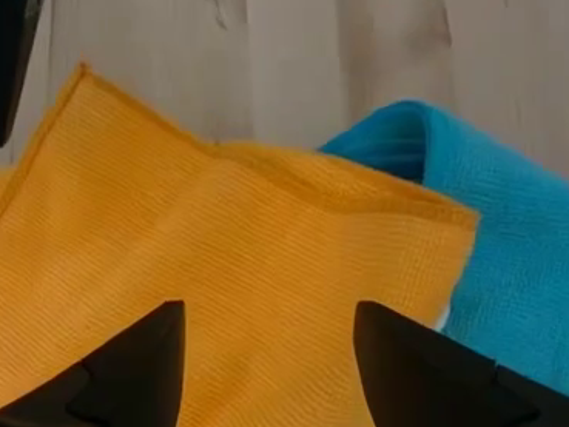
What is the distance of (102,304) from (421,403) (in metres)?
0.141

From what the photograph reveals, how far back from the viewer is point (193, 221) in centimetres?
19.1

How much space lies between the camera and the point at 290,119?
22.4cm

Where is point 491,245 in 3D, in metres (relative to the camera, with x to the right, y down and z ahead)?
(0.073, 0.012, 0.187)

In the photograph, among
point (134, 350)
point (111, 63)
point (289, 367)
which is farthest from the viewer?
point (111, 63)

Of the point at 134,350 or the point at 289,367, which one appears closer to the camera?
the point at 134,350

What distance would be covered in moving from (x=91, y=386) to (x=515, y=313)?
0.171 metres

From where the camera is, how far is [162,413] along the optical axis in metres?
0.083

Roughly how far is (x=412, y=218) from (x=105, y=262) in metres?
0.114

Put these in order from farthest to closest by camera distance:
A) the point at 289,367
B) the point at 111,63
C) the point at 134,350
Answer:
the point at 111,63 → the point at 289,367 → the point at 134,350

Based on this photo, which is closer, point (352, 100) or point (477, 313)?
point (477, 313)

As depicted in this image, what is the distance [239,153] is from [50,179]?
0.074 meters

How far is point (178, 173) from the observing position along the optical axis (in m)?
0.192

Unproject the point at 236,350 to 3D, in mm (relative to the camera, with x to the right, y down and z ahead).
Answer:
(-18, 51, 181)

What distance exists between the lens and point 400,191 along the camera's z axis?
0.178 meters

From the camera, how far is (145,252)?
18.9 centimetres

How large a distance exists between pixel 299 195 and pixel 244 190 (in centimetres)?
2.1

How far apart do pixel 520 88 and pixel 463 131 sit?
7.4cm

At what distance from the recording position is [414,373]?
3.16 inches

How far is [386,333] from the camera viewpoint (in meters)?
0.089

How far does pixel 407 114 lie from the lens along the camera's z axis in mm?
196

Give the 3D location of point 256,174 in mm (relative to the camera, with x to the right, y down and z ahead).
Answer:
(-11, -15, 194)

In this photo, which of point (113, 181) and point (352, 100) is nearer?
point (113, 181)
